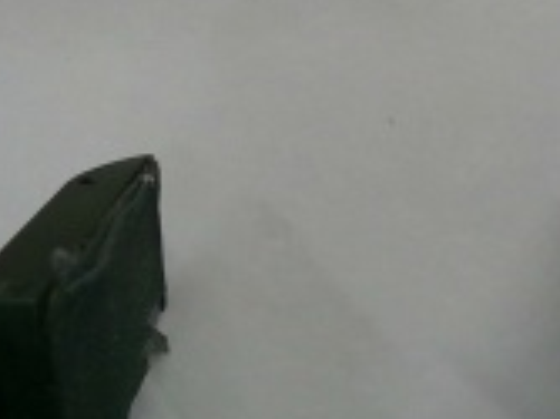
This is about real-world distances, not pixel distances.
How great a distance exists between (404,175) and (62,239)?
0.061 meters

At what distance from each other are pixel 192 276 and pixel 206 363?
12mm

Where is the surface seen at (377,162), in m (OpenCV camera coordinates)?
(0.015, -0.007, 0.113)

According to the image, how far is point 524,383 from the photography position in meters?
0.101

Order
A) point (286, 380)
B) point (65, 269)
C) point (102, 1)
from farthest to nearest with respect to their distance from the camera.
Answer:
point (102, 1)
point (286, 380)
point (65, 269)

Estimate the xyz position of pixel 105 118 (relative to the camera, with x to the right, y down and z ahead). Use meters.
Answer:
(-0.026, -0.014, 0.113)

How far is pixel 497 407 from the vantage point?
10.0 centimetres

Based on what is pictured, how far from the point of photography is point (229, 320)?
0.324 ft

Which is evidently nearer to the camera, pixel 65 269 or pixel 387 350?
pixel 65 269

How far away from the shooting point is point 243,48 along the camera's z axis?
119 mm

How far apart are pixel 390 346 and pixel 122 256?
44 mm

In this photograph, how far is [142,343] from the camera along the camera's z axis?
8.7 cm

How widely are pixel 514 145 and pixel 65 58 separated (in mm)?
75

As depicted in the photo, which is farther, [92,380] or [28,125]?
[28,125]

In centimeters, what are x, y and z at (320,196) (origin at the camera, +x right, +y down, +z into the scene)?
(0.7, -0.2, 11.4)

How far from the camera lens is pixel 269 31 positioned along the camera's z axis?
0.121 meters

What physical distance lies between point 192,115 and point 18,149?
26 millimetres

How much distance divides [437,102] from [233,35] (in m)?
0.036

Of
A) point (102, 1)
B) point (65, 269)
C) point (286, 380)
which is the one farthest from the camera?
point (102, 1)

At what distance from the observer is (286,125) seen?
0.358ft

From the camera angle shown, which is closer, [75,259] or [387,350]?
[75,259]

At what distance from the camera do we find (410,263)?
110 millimetres

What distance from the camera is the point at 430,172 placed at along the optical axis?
4.58 inches
